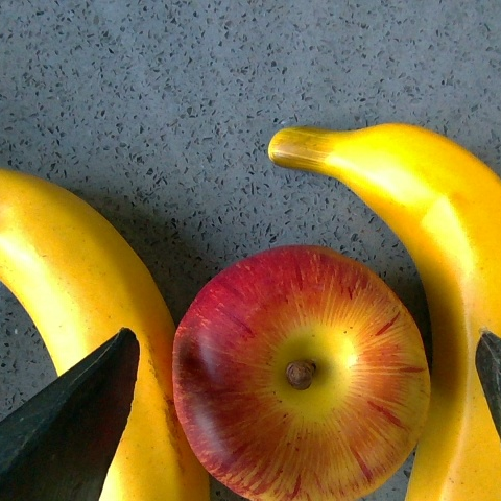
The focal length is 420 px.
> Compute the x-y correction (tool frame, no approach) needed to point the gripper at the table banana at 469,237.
5.8 cm right, 0.6 cm up
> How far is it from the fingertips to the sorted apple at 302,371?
0.7 cm
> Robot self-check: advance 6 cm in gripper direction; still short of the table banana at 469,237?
No
